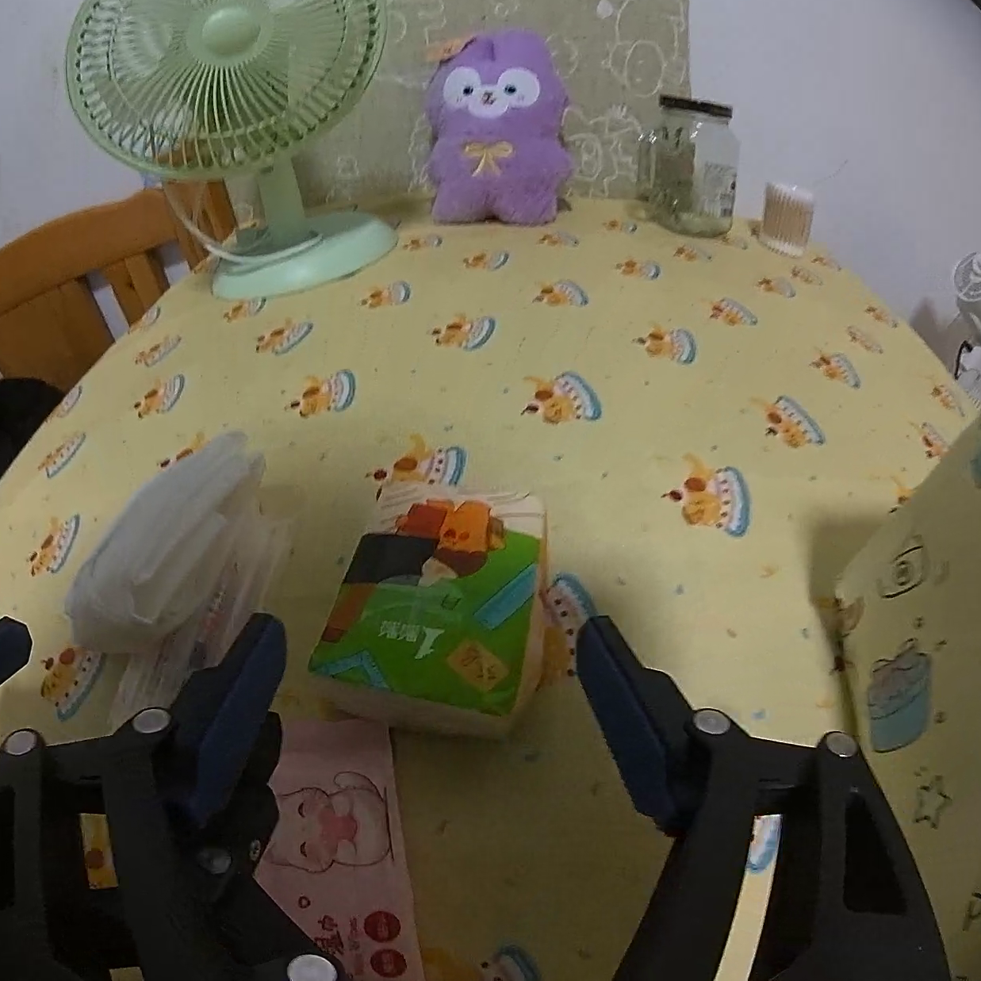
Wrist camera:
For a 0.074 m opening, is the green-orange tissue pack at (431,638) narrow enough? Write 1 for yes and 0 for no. 1
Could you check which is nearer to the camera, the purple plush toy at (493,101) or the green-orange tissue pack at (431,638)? That would be the green-orange tissue pack.
